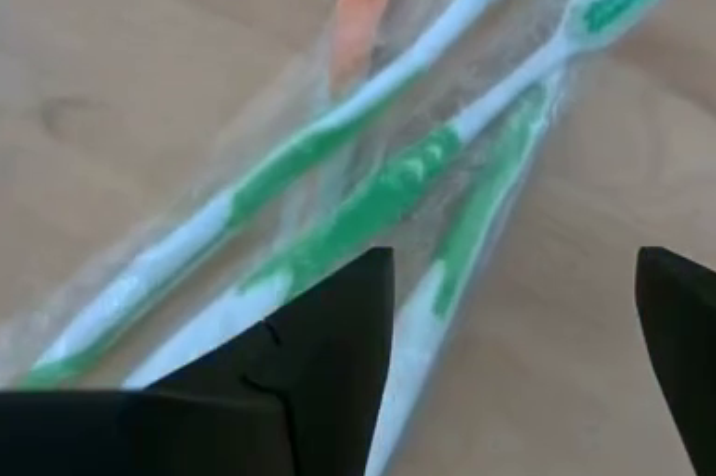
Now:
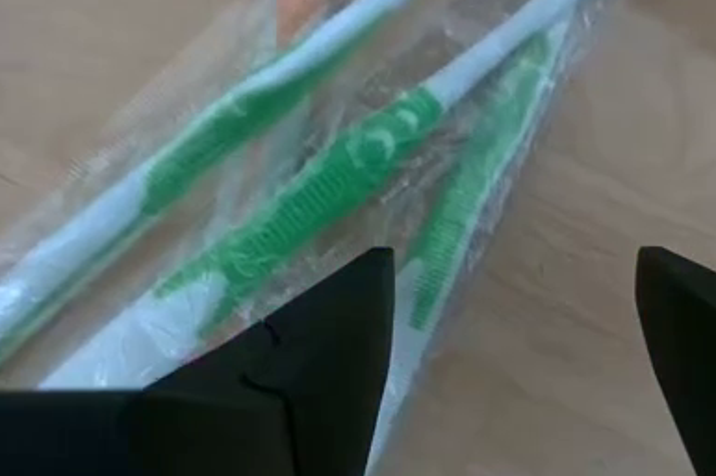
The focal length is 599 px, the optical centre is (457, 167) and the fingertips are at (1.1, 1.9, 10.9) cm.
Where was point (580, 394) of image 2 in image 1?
[578, 371]
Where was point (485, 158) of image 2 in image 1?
[494, 181]
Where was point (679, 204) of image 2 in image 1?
[654, 216]
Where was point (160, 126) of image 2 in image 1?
[240, 159]
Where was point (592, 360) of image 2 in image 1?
[590, 343]
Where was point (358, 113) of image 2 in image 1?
[397, 148]
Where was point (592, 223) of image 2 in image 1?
[581, 231]
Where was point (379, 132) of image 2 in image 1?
[413, 162]
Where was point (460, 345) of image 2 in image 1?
[477, 329]
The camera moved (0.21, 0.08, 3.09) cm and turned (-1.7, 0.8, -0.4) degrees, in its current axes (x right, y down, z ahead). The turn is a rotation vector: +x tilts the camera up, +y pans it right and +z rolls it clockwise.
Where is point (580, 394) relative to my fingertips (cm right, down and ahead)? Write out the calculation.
Same point in image 1: (578, 371)
Lens distortion: small
With the camera's turn undone = (578, 371) rotated by (1.7, -0.8, 0.4) degrees = (567, 352)
Disparity in y = 352 − 394 = -42 px
Pixels from centre = 352 − 167 = 185 px
Depth = (focal length × move down − pixels from centre × move ahead) ÷ disparity = (599 × 0.08 − 185 × 3.09) ÷ (-42) = (47.92 − 571.65) ÷ (-42) = -523.73 ÷ (-42) = 12.5 cm
Right of the camera = (x − centre x) × depth ÷ focal length = (580 − 457) × 12.5 ÷ 599 = 2.6 cm
Down from the camera = (y − centre y) × depth ÷ focal length = (394 − 167) × 12.5 ÷ 599 = 4.7 cm
From the fingertips = (right, down, depth) − fingertips = (2.6, 4.7, 12.5) − (1.1, 1.9, 10.9) = (1.5, 2.8, 1.6) cm
If I closed now, would that point be between the fingertips? no
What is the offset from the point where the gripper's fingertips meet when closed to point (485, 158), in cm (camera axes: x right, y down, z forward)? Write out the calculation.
Same point in image 1: (494, 181)
Lens distortion: small
With the camera's turn undone = (494, 181) rotated by (1.7, -0.8, 0.4) degrees = (486, 163)
Disparity in y = 163 − 158 = 5 px, too small to triangulate
Depth by eye ≈ 12.1 cm
Right of the camera = (x − centre x) × depth ÷ focal length = (485 − 457) × 12.1 ÷ 599 = 0.6 cm
Down from the camera = (y − centre y) × depth ÷ focal length = (158 − 167) × 12.1 ÷ 599 = -0.2 cm
From the fingertips = (right, down, depth) − fingertips = (0.6, -0.2, 12.1) − (1.1, 1.9, 10.9) = (-0.5, -2.1, 1.2) cm
If I closed now, would that point be between the fingertips? no
